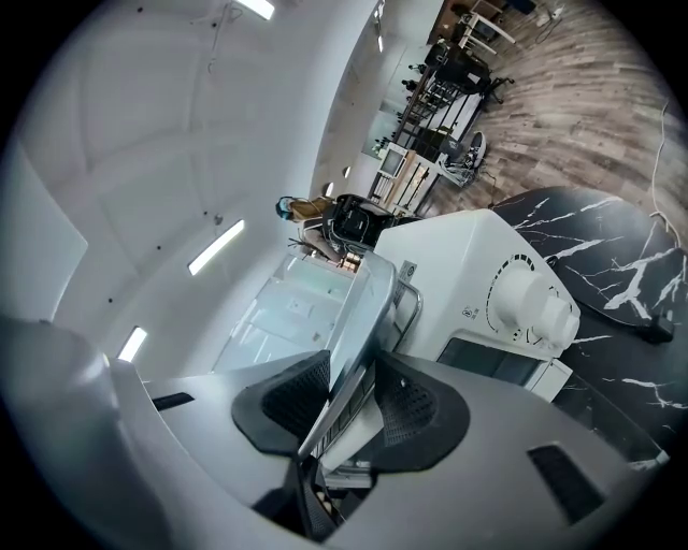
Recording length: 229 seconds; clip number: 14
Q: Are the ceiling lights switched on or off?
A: On
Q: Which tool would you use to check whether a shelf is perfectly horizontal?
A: A spirit level
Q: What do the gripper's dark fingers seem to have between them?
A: They seem to have the edge of the white appliance's door between them.
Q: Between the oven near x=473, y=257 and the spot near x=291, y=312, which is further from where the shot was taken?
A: spot near x=291, y=312
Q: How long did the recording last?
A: The recording lasted 229 seconds.
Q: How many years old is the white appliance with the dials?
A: Can't tell from the photo
